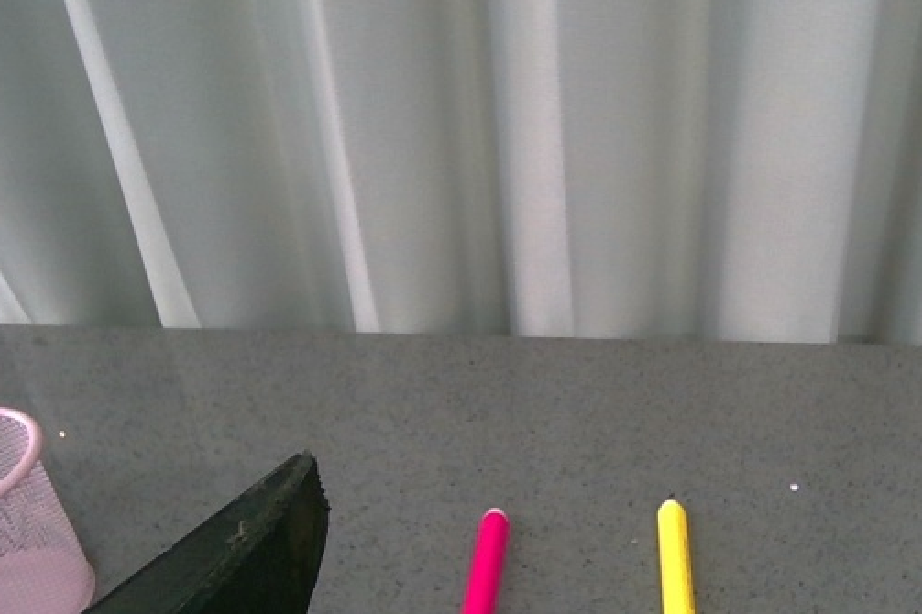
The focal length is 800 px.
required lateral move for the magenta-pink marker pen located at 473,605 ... left
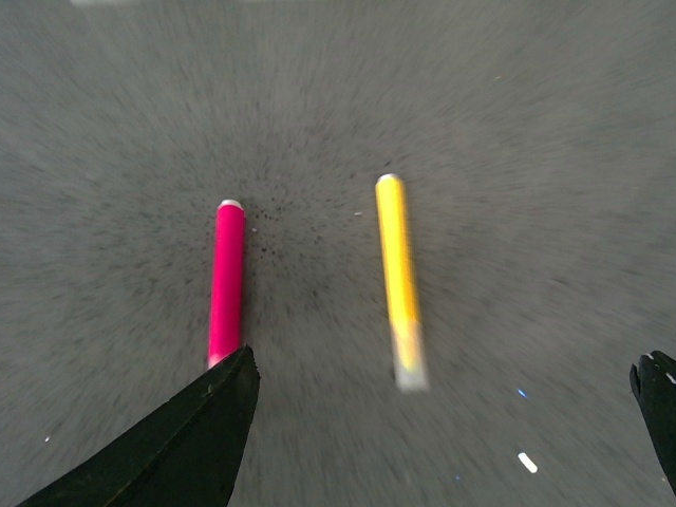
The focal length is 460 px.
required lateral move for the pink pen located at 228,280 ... left
